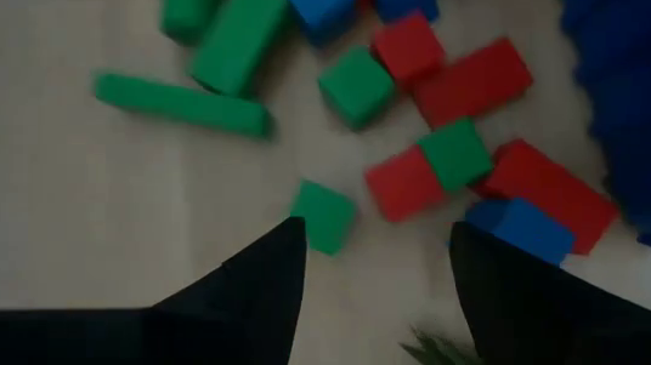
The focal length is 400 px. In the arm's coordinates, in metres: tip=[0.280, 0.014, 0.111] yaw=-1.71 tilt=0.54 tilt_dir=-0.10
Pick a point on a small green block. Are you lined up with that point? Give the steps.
Small green block: pixel (321, 216)
Where the gripper would land: (364, 239)
Offset right in the image ~ -0.023 m
Offset up in the image ~ 0.011 m
Image right, in the arm's axes = (cos(yaw), sin(yaw)) = (cos(-1.71), sin(-1.71)) = (-0.139, -0.990)
Image up, in the arm's axes = (-sin(yaw), cos(yaw)) = (0.990, -0.139)
Move = offset right * image right + offset up * image up = -0.023 * (-0.139, -0.990) + 0.011 * (0.990, -0.139) = (0.014, 0.021) m
Target = tip + move = (0.280, 0.014) + (0.014, 0.021) = (0.294, 0.035) m
Length of the move = sqrt(0.014**2 + 0.021**2) = 0.025 m
Lined up (within 0.02 m)? 0.025 >= 0.02, so no
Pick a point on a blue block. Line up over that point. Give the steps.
Blue block: pixel (533, 232)
Where the gripper would land: (364, 239)
Offset right in the image ~ 0.071 m
Offset up in the image ~ 0.003 m
Image right, in the arm's axes = (cos(yaw), sin(yaw)) = (cos(-1.71), sin(-1.71)) = (-0.139, -0.990)
Image up, in the arm's axes = (-sin(yaw), cos(yaw)) = (0.990, -0.139)
Move = offset right * image right + offset up * image up = 0.071 * (-0.139, -0.990) + 0.003 * (0.990, -0.139) = (-0.007, -0.071) m
Target = tip + move = (0.280, 0.014) + (-0.007, -0.071) = (0.273, -0.057) m
Length of the move = sqrt((-0.007)**2 + (-0.071)**2) = 0.071 m
Already lined up (within 0.02 m)? 0.071 >= 0.02, so no
